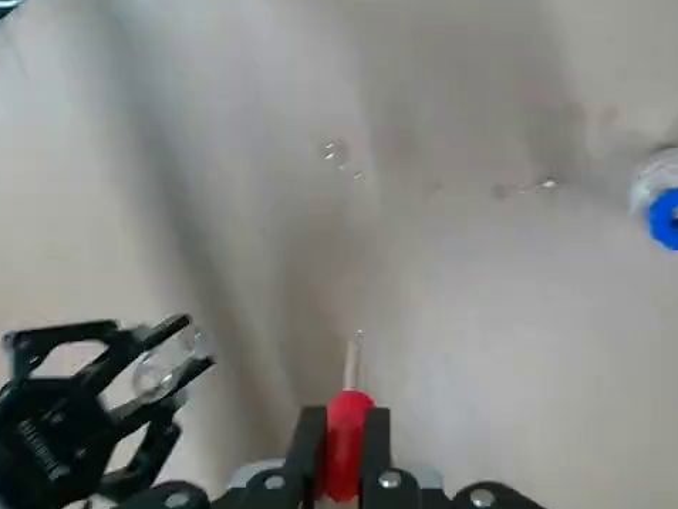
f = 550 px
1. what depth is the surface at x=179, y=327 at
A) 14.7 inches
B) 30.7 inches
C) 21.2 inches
A
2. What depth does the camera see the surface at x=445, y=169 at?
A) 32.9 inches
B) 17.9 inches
B
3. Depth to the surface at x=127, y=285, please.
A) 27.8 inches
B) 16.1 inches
A
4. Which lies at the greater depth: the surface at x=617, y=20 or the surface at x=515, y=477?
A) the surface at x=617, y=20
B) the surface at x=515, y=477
B
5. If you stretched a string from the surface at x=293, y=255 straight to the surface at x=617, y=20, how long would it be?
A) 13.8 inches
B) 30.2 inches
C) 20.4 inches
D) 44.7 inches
A
